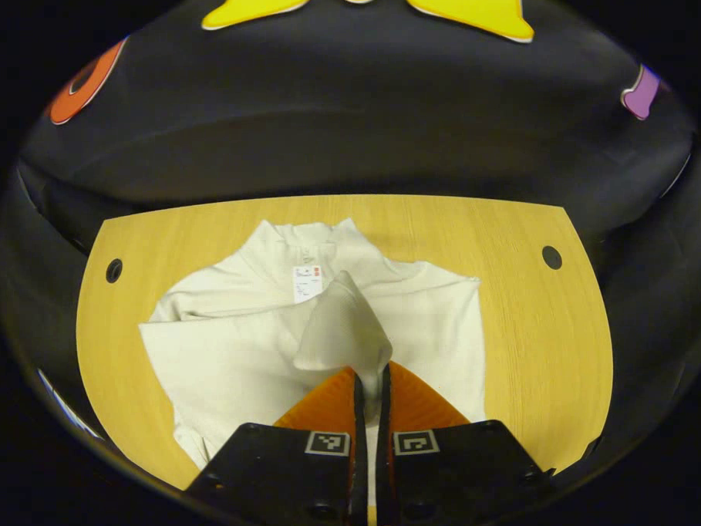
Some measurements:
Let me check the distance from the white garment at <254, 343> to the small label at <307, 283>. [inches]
4.3
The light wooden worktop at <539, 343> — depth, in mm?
259
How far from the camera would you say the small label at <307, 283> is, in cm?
30.3
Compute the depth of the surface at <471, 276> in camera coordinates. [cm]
31.3
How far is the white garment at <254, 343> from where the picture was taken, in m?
0.268
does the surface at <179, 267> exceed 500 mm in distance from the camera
No
